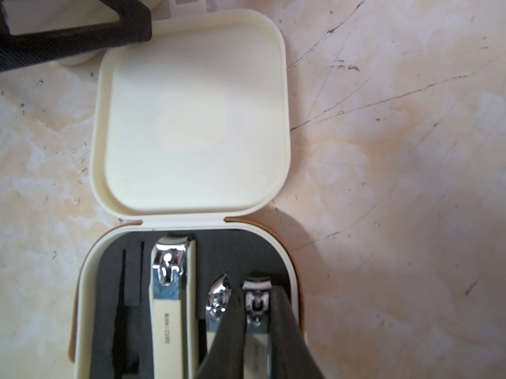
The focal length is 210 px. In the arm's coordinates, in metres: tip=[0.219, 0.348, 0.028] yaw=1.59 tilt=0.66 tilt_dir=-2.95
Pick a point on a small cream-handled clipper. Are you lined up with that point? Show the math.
Small cream-handled clipper: pixel (256, 295)
Spot straight below the gripper: (254, 308)
Gap right in the image ≈ 0.001 m
Gap up in the image ≈ 0.007 m
Image right, in the arm's axes = (cos(yaw), sin(yaw)) = (cos(1.59), sin(1.59)) = (-0.019, 1.000)
Image up, in the arm's axes = (-sin(yaw), cos(yaw)) = (-1.000, -0.019)
Move = gap right × image right + gap up × image up = 0.001 × (-0.019, 1.000) + 0.007 × (-1.000, -0.019) = (-0.007, 0.001) m
Goal = tip + move = (0.219, 0.348) + (-0.007, 0.001) = (0.212, 0.349) m
Distance to move = √((-0.007)² + 0.001²) = 0.007 m
Lined up (within 0.02 m)? 0.007 < 0.02, so yes
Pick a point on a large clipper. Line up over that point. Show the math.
Large clipper: pixel (168, 295)
Spot straight below the gripper: (254, 308)
Gap right in the image ≈ -0.044 m
Gap up in the image ≈ 0.002 m
Image right, in the arm's axes = (cos(yaw), sin(yaw)) = (cos(1.59), sin(1.59)) = (-0.019, 1.000)
Image up, in the arm's axes = (-sin(yaw), cos(yaw)) = (-1.000, -0.019)
Move = gap right × image right + gap up × image up = -0.044 × (-0.019, 1.000) + 0.002 × (-1.000, -0.019) = (-0.001, -0.044) m
Goal = tip + move = (0.219, 0.348) + (-0.001, -0.044) = (0.218, 0.304) m
Distance to move = √((-0.001)² + (-0.044)²) = 0.044 m
Lined up before moving (within 0.02 m)? 0.044 ≥ 0.02, so no
